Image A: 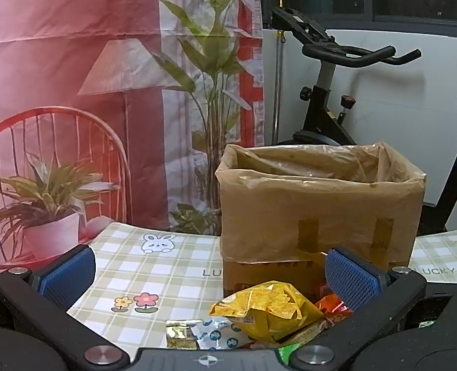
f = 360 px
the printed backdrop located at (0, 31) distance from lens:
52 cm
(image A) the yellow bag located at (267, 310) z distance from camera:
42 cm
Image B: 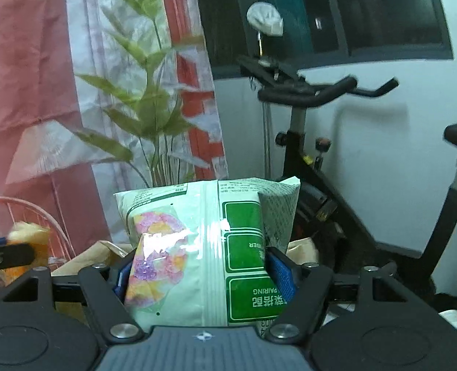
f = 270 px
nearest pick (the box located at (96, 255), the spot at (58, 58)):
the box located at (96, 255)
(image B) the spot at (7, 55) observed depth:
41 cm
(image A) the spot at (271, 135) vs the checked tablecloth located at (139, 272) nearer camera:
the checked tablecloth located at (139, 272)
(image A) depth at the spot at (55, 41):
61 cm
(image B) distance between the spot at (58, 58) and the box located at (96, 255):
47 cm
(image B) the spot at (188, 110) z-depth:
72 cm
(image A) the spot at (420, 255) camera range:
66 cm
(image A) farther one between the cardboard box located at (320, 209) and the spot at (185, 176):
the spot at (185, 176)
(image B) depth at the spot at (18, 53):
43 cm
